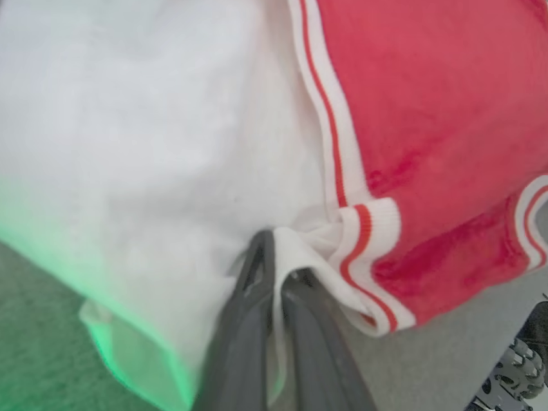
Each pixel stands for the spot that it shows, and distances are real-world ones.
From the spot at pixel <47, 361> to the spot at pixel <7, 306> it is 0.6 in.
As far as I can tell, the spot at pixel <47, 361> is 2.8 in from the camera.
The estimated depth of the spot at pixel <18, 366> from the camera is 2.7 in.
Measured from the camera, the spot at pixel <67, 410> is 2.8 in away.
The depth of the spot at pixel <48, 343> is 2.8 in.
From where the picture was taken, the spot at pixel <35, 358> is about 2.8 in away.
